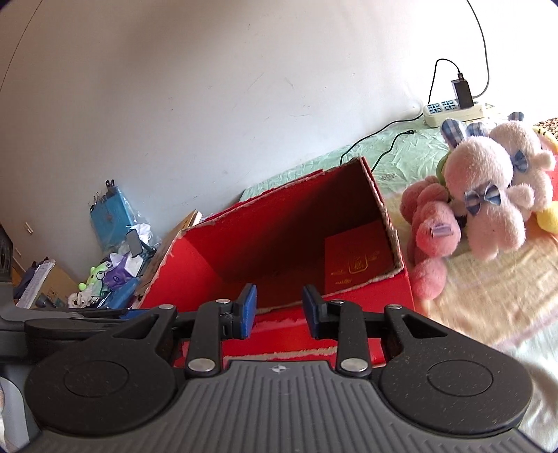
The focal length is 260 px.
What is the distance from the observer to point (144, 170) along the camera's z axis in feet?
2.624

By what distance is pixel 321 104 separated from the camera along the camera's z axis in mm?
642

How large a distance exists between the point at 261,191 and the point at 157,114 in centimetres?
41.0

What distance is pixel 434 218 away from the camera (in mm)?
214

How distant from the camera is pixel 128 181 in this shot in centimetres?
82.8

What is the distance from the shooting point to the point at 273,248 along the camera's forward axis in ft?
1.304

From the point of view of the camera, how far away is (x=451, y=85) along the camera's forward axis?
543 mm

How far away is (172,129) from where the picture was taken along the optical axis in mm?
712

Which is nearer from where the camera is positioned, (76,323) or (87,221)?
(76,323)

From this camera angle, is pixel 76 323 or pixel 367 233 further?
pixel 367 233

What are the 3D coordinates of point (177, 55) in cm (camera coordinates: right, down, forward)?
(-29.1, -48.1, 57.7)

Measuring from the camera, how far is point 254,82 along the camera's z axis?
0.621m

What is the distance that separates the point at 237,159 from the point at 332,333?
0.723m

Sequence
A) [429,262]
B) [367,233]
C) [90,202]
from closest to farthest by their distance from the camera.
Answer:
[429,262] → [367,233] → [90,202]

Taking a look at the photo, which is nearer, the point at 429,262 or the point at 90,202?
the point at 429,262

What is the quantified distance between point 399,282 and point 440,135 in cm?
50.9

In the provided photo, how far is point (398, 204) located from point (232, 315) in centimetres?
37.7

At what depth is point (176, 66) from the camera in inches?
23.49

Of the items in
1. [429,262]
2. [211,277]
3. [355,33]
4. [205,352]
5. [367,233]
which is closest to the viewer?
[205,352]

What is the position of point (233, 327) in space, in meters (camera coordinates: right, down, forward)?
(-0.018, 0.039, 0.093)

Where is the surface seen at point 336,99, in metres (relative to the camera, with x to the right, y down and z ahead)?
(0.149, -0.338, 0.629)

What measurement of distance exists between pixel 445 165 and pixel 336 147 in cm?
50.0

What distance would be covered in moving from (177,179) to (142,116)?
0.244 metres
